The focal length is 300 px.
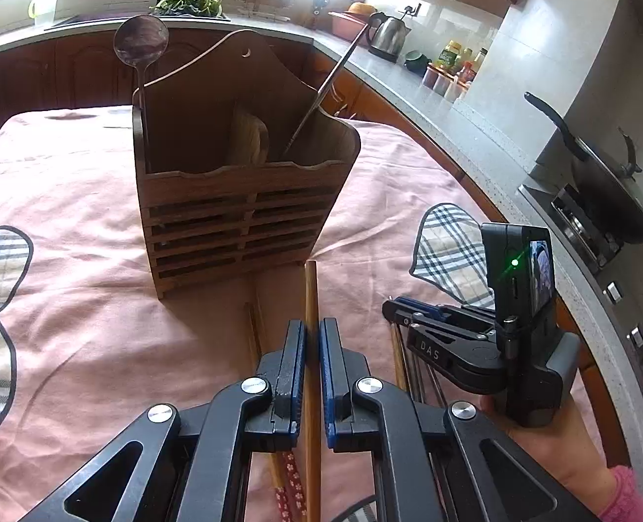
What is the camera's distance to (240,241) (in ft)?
0.697

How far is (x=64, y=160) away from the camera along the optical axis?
10.13 inches

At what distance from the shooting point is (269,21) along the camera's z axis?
1081mm

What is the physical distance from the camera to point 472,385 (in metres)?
0.153

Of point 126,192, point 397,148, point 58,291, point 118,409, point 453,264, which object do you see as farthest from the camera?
point 397,148

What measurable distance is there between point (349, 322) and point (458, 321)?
0.308 feet

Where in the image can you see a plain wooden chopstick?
[312,301]

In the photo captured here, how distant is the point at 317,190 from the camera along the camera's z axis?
0.700 feet

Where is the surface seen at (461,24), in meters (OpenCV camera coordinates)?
(0.635, -1.027, 0.935)

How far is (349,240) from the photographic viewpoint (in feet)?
1.074

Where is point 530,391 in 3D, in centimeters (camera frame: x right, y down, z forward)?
(12.0, 7.5, 13.2)

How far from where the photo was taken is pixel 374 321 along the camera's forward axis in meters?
0.269

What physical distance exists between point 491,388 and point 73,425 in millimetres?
261

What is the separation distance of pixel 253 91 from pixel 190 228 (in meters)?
0.104

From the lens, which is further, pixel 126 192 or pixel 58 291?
pixel 126 192

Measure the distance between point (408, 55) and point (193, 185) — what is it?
1404 mm

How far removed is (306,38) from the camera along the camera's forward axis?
98.6 centimetres

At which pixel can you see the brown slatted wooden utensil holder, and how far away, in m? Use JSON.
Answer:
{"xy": [245, 203], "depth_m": 0.186}

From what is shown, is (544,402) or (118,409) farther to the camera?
(118,409)
